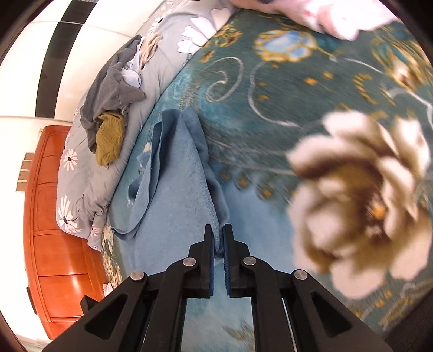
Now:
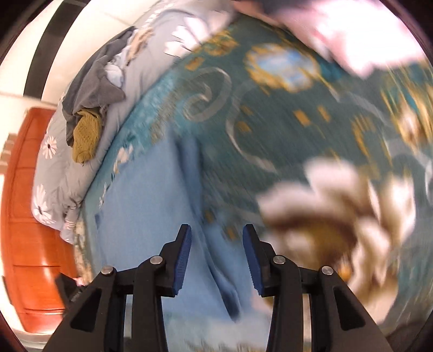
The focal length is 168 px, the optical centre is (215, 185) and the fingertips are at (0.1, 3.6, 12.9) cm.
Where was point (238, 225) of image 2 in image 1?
[272, 184]
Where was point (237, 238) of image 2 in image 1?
[273, 195]
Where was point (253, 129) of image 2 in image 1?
[271, 97]
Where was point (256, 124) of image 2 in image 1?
[273, 93]
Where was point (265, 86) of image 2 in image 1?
[273, 62]
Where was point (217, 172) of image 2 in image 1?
[246, 140]
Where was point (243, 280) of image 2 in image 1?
[282, 236]
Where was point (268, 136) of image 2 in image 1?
[286, 101]
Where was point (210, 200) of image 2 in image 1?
[243, 166]
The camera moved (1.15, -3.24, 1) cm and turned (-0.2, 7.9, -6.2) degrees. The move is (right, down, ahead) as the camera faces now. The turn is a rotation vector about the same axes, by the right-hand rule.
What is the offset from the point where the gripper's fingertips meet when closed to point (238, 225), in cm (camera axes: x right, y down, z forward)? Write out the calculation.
In image 1: (272, 184)
Lens distortion: small
Corrected for the turn = (272, 184) rotated by (0.2, -7.9, 6.2) degrees = (247, 188)
Disparity in y = 188 - 225 = -37 px
Pixels from centre = 188 - 185 = 3 px
Depth = (focal length × move down - pixels from centre × move ahead) / disparity = (168 × (-3.24) - 3 × 1) / (-37) = (-544.32 - 3) / (-37) = -547.32 / (-37) = 14.8 cm
Right of the camera ≈ 2.0 cm
Down from the camera ≈ 3.7 cm
From the fingertips = (right, down, depth) - fingertips = (2.0, 3.7, 14.8) - (0.1, 3.6, 12.9) = (1.9, 0.1, 1.9) cm
Between the fingers? no
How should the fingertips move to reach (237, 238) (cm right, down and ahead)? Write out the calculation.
In image 1: (273, 195)
Lens distortion: small
Corrected for the turn = (273, 195) rotated by (0.2, -7.9, 6.2) degrees = (247, 199)
Disparity in y = 199 - 238 = -39 px
Pixels from centre = 199 - 185 = 14 px
Depth = (focal length × move down - pixels from centre × move ahead) / disparity = (168 × (-3.24) - 14 × 1) / (-39) = (-544.32 - 14) / (-39) = -558.32 / (-39) = 14.3 cm
Right of the camera ≈ 1.9 cm
Down from the camera ≈ 4.7 cm
From the fingertips = (right, down, depth) - fingertips = (1.9, 4.7, 14.3) - (0.1, 3.6, 12.9) = (1.8, 1.1, 1.4) cm
Between the fingers? maybe
